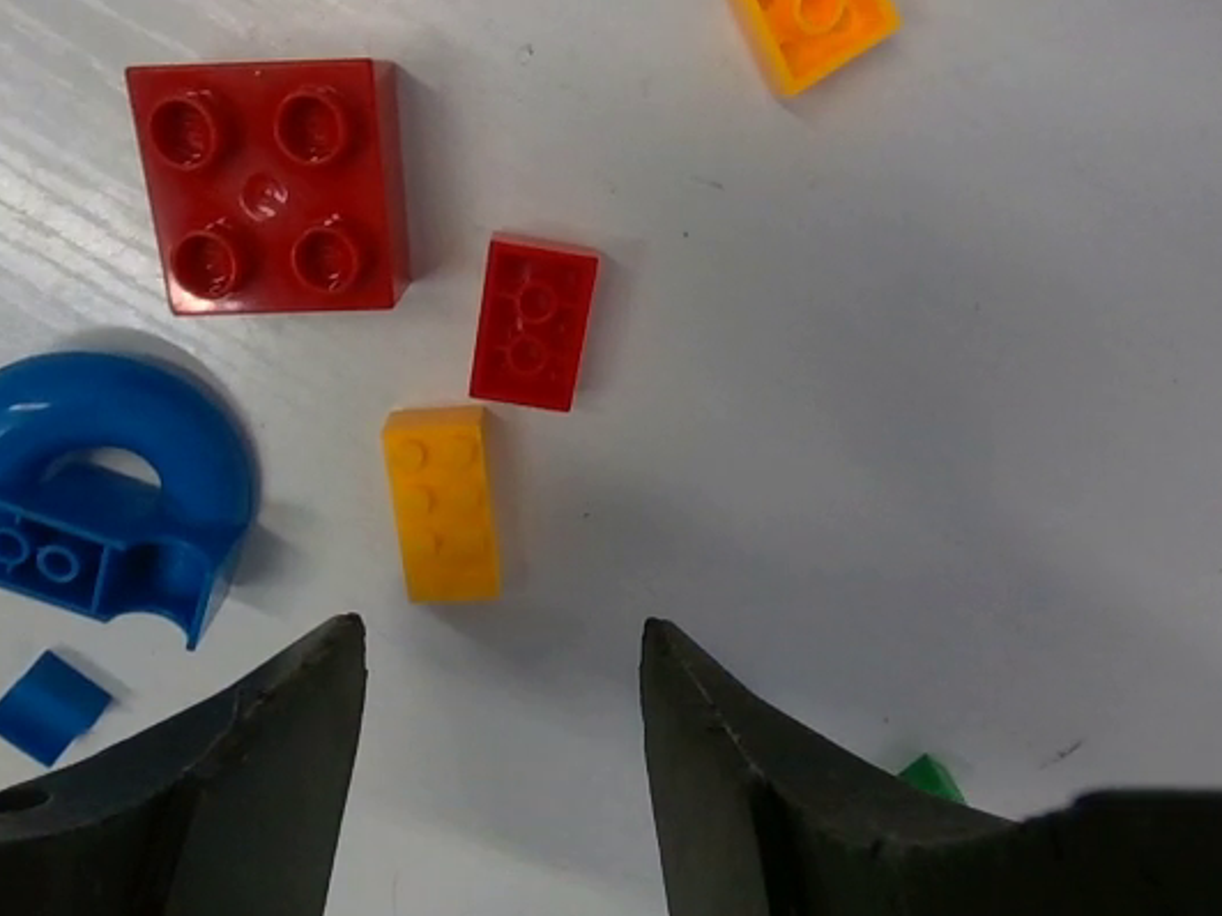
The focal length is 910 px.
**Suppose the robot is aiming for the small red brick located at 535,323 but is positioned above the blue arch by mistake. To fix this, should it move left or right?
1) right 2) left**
1

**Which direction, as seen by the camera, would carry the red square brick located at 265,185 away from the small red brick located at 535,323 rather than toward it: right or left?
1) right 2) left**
2

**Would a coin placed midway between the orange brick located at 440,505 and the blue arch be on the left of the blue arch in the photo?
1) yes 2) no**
2

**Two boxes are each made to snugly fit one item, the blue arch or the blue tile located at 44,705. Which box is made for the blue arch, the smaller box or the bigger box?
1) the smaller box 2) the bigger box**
2

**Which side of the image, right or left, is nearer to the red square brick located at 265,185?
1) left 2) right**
1

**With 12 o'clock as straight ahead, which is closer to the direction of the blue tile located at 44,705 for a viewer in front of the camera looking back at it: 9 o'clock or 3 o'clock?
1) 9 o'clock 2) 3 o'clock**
2

